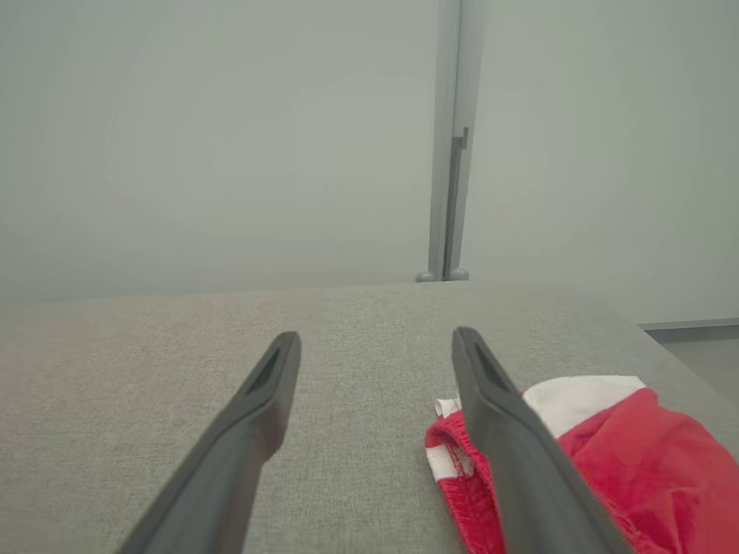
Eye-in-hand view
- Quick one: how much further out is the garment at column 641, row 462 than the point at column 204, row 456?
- My estimate is 5.0 inches.
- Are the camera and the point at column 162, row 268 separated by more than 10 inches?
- yes
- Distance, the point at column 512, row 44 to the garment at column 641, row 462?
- roughly 23.2 inches
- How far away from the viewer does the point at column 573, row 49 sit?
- 22.6 inches, roughly.
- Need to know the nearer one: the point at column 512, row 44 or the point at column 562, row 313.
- The point at column 562, row 313 is nearer the lens.
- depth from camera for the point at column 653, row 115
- Estimated at 24.6 inches.
